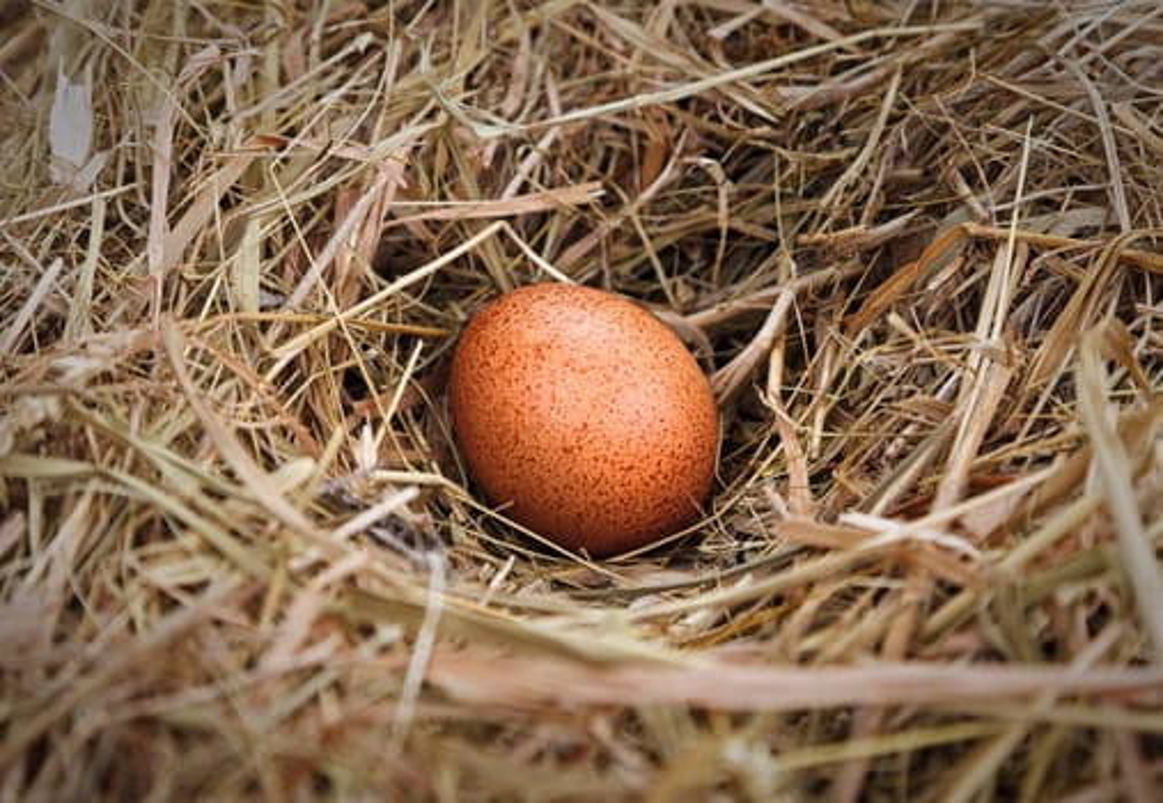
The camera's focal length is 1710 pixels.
Question: Estimate the brown egg located at (583, 418)'s real width, not how big it looks in the image.
(1) 1.1 cm (2) 1.7 cm (3) 2.7 cm (4) 4.3 cm
Answer: 4

